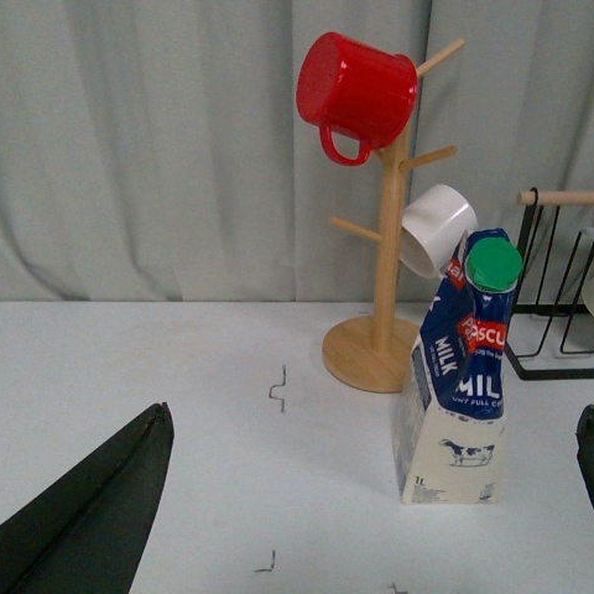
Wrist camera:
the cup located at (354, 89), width About 0.088 m.
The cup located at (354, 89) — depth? Maybe 0.345 m.
